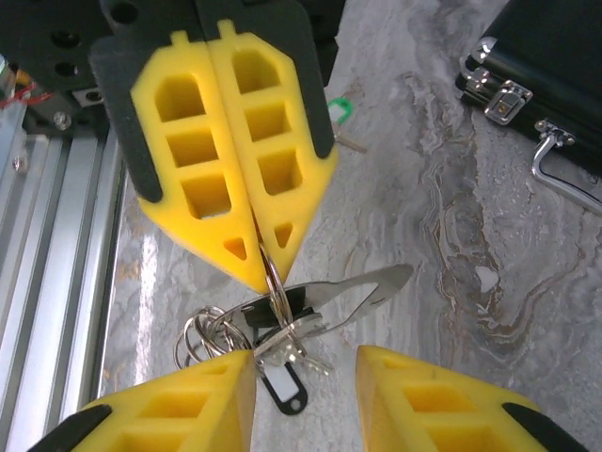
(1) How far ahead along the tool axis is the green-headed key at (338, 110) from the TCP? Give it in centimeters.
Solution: 29.8 cm.
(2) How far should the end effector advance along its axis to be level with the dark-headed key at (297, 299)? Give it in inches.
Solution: 1.0 in.
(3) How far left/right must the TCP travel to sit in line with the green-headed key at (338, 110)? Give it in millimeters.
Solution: Right: 35 mm.
